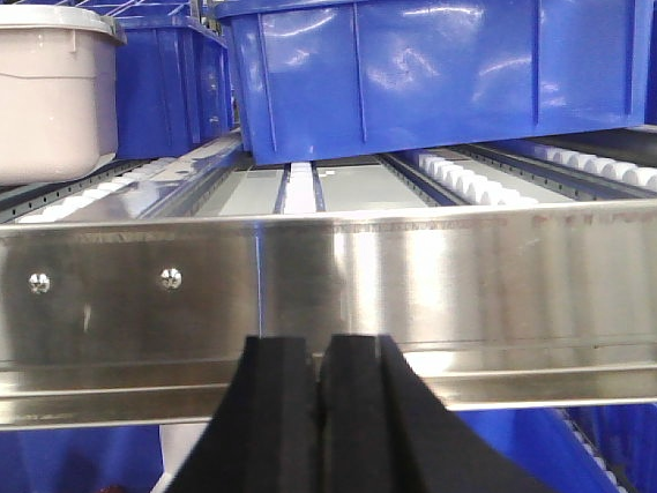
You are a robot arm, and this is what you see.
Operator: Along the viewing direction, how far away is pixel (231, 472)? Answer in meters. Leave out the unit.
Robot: 0.07
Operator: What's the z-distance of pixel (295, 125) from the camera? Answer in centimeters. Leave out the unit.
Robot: 62
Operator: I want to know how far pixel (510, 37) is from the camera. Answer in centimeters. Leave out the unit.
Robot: 58
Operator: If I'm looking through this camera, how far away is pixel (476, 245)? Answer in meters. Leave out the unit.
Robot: 0.22
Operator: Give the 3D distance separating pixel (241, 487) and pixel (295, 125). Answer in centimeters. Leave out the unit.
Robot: 57
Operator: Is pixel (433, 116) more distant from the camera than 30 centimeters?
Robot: Yes.
